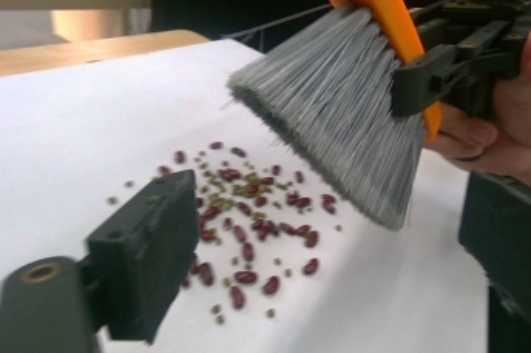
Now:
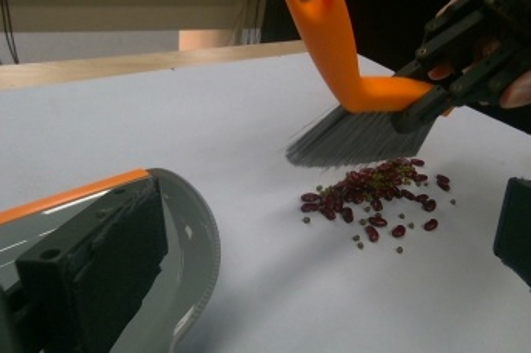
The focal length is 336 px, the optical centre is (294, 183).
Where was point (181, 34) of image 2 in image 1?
[55, 16]
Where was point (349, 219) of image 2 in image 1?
[208, 282]
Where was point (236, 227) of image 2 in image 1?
hidden
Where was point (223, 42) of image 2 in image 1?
[107, 24]
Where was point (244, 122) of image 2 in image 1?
[79, 155]
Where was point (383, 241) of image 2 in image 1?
[250, 305]
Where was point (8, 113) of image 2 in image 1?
out of view
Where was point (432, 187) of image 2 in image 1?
[316, 212]
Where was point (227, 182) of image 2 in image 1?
[34, 258]
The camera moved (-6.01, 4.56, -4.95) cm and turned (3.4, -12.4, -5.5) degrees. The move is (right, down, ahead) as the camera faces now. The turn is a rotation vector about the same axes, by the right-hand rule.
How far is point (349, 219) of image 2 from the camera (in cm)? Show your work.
Same point in image 1: (208, 282)
Lens distortion: small
With the camera's turn undone = (208, 282) rotated by (-3.4, 12.4, 5.5) degrees = (272, 295)
Disparity in x = 272 - 349 = -77 px
Pixels from centre = 272 - 294 = -22 px
Depth = (focal length × move right - pixels from centre × move ahead) / disparity = (336 × (-6.01) - (-22) × (-4.95)) / (-77) = (-2019.36 - 108.9) / (-77) = -2128.26 / (-77) = 27.6 cm
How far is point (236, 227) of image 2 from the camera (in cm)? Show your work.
Same point in image 1: hidden, so can't triangulate
Estimated depth ≈ 24.2 cm
